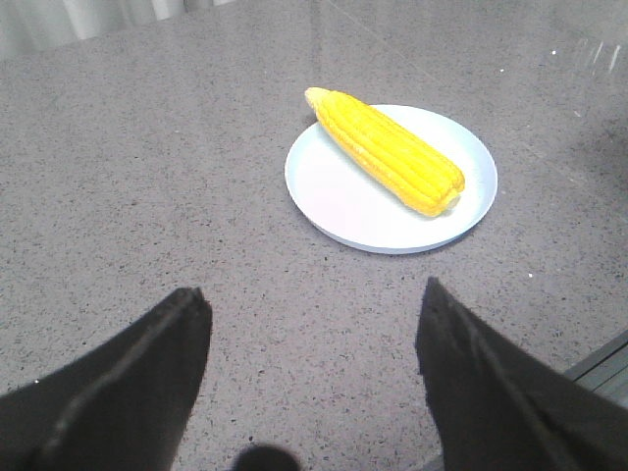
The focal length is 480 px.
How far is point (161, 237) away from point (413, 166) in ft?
0.71

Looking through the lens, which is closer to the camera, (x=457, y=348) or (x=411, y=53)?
(x=457, y=348)

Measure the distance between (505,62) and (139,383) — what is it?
584 millimetres

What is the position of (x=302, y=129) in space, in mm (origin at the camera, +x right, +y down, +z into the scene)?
(-12, -87, 494)

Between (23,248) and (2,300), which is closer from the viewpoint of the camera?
(2,300)

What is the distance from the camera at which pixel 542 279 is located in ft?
1.19

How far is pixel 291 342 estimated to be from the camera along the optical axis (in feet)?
1.10

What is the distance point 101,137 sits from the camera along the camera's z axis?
49.4 cm

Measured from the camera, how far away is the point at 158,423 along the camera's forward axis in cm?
9.0

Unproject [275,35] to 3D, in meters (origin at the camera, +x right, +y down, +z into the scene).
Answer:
(-0.051, -0.231, 0.628)

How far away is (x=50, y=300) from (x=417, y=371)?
0.27 metres

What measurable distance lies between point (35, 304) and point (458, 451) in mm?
357

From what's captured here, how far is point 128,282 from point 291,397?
0.518 feet

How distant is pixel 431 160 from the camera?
1.266ft

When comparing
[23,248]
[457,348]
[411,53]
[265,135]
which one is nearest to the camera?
[457,348]

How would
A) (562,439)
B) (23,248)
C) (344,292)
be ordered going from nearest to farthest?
(562,439) → (344,292) → (23,248)

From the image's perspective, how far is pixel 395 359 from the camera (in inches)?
12.76

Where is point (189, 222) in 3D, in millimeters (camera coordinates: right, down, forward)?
(-107, 7, 412)

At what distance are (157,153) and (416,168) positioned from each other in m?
0.25

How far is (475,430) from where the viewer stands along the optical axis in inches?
3.45

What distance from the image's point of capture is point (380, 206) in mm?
411

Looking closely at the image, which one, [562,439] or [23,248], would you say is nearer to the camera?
[562,439]

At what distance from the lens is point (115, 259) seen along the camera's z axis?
0.39m
